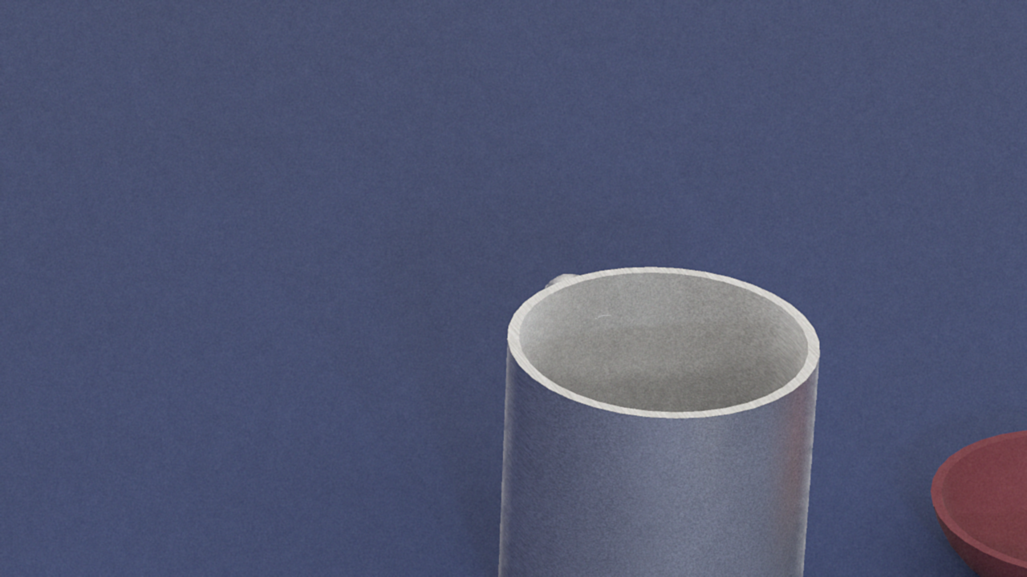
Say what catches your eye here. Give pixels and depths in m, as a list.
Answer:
- mug (655,465): 1.203 m

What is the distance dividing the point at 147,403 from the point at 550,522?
184 millimetres

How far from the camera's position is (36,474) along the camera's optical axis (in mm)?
1326

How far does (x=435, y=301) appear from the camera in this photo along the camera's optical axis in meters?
1.426

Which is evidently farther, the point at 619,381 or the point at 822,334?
the point at 822,334

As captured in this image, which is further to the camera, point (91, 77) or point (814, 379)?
point (91, 77)

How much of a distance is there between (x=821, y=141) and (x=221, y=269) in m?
0.218

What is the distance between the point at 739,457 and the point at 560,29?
0.420m

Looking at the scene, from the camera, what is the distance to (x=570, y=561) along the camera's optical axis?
4.020 ft

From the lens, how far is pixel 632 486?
120.7 centimetres

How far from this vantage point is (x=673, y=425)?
3.929ft

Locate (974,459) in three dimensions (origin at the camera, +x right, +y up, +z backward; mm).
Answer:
(130, -48, -1308)

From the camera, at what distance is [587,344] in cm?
127.2

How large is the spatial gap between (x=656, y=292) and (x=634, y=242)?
19.6 centimetres

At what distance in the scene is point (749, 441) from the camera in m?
1.207

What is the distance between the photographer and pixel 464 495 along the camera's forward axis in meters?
1.323

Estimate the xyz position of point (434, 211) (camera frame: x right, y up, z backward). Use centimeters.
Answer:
(-2.5, 2.5, -147.9)
